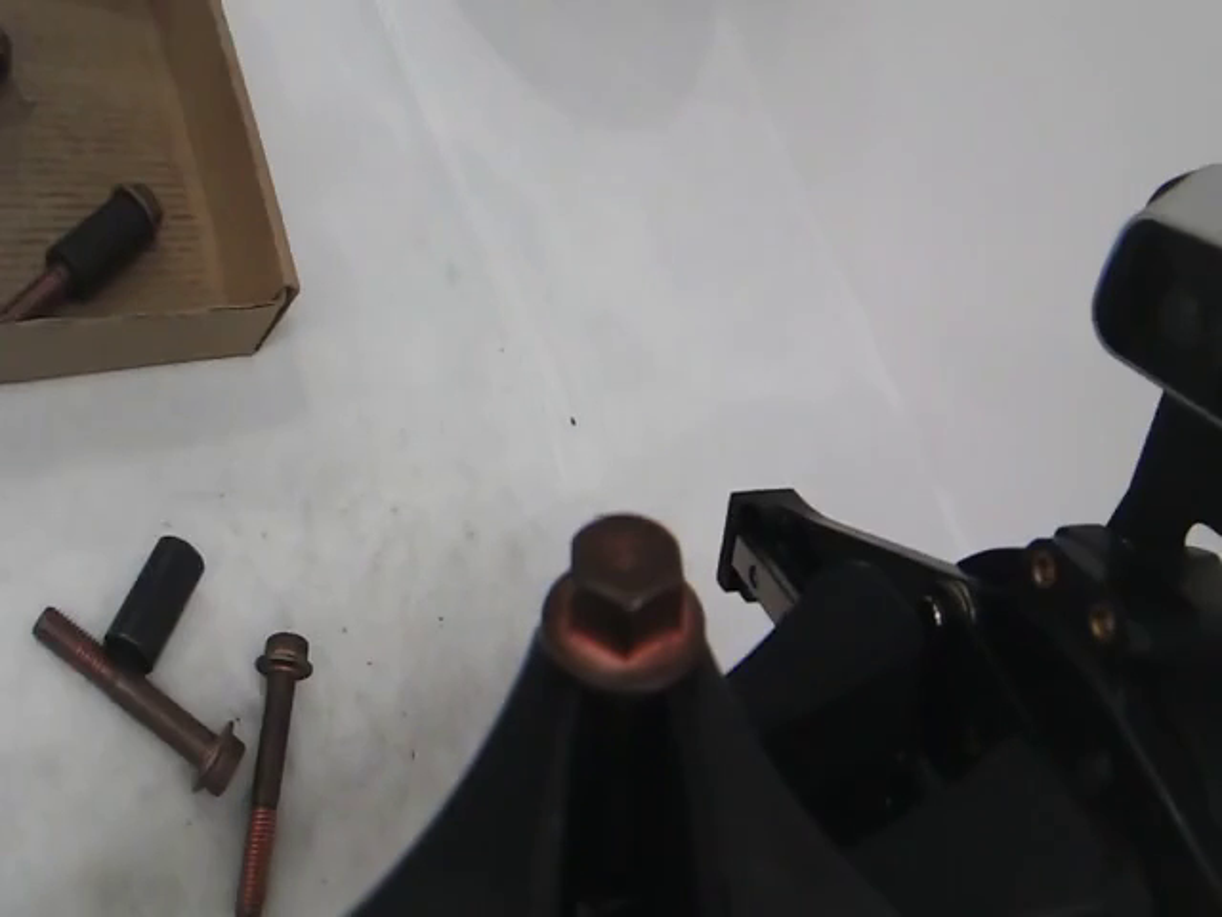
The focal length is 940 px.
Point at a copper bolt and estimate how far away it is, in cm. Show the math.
Location: (621, 616)
Opposite edges: (598, 686), (665, 532)
Size in the image = √((665 − 598)² + (686 − 532)²) = 168 px
Physical size ≈ 1.8 cm
Depth = focal length × physical size / size in the image = 940 × 1.8 / 168 = 10.1 cm
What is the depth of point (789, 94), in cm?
63.4
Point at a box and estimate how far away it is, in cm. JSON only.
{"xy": [125, 90], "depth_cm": 36.0}
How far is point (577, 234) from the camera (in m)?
0.49
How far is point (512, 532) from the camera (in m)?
0.39
